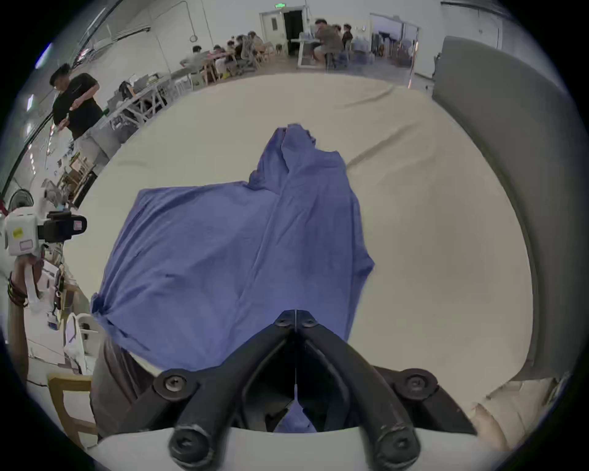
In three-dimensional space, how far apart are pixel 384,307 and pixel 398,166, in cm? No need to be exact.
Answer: Approximately 30 centimeters.
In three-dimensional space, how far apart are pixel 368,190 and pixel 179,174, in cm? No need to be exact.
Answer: About 45 centimeters.
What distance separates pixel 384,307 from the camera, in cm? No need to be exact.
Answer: It's 21 centimeters away.
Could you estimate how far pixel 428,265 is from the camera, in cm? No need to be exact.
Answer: Looks like 22 centimeters.
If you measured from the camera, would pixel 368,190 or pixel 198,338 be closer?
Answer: Pixel 198,338 is closer.
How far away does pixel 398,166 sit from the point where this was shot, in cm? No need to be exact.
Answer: I'd say 32 centimeters.
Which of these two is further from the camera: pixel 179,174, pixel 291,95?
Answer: Pixel 291,95 sits farther back.
